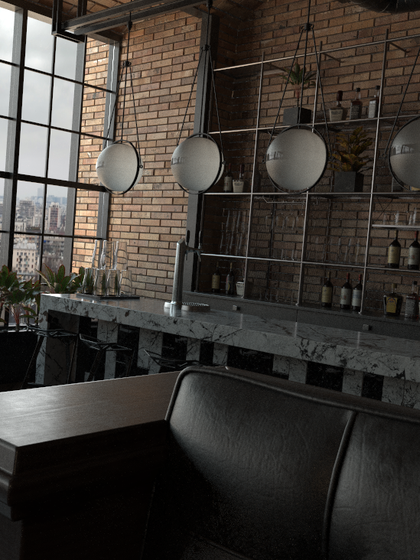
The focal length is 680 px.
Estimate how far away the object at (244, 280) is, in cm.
623.8
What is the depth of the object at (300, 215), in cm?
592.2
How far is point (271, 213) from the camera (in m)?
5.911
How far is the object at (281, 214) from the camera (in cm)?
587.8
